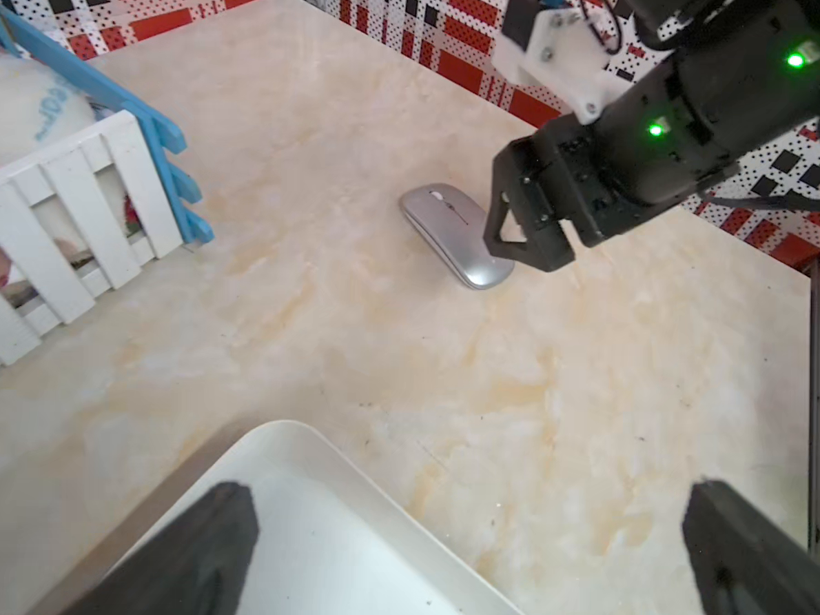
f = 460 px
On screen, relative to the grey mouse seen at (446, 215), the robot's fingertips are lower.
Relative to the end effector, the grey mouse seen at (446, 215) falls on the left.
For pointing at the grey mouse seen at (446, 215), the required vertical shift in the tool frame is down.
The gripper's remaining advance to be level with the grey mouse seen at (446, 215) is 29.3 centimetres.
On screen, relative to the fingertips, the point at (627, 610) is lower.
